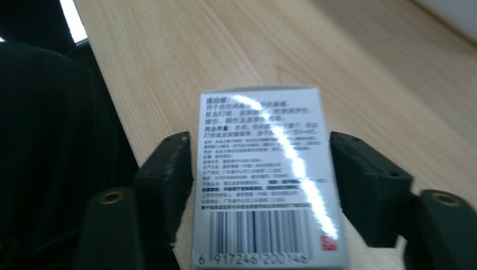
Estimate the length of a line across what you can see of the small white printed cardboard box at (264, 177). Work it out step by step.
Real size ≈ 4.3 cm
Opposite edges: (197, 177), (333, 177)
Size in the image = 333 - 197 = 136 px
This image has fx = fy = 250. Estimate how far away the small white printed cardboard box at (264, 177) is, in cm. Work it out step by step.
Depth = focal length × real size / size in the image = 250 × 4.3 / 136 = 7.9 cm
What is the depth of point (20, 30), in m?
0.323
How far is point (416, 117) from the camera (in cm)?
13.3
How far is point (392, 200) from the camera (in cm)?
6.4
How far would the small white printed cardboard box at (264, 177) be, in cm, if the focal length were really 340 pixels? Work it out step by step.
Depth = focal length × real size / size in the image = 340 × 4.3 / 136 = 10.8 cm
